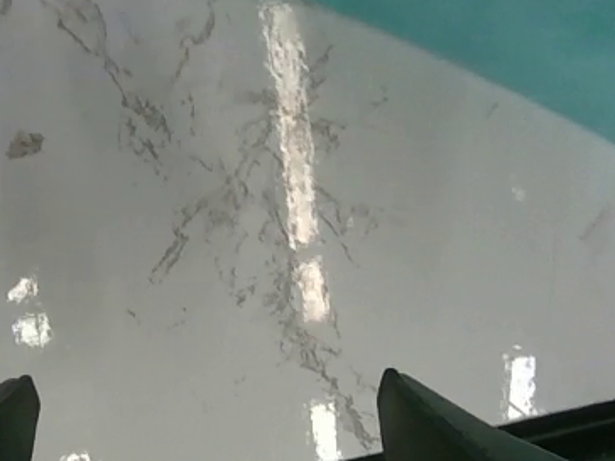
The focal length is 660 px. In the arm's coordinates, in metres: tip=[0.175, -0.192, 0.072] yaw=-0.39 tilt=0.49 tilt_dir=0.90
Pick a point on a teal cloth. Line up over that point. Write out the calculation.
Teal cloth: pixel (597, 9)
Spot straight below the gripper: (173, 284)
Offset right in the picture ≈ 0.129 m
Offset up in the picture ≈ 0.081 m
Picture right, in the arm's axes = (cos(yaw), sin(yaw)) = (cos(-0.39), sin(-0.39)) = (0.925, -0.380)
Picture up, in the arm's axes = (-sin(yaw), cos(yaw)) = (0.380, 0.925)
Move = offset right × picture right + offset up × picture up = 0.129 × (0.925, -0.380) + 0.081 × (0.380, 0.925) = (0.150, 0.026) m
Goal = tip + move = (0.175, -0.192) + (0.150, 0.026) = (0.325, -0.166) m
Distance to move = √(0.150² + 0.026²) = 0.152 m
Already lined up (within 0.02 m)? 0.152 ≥ 0.02, so no
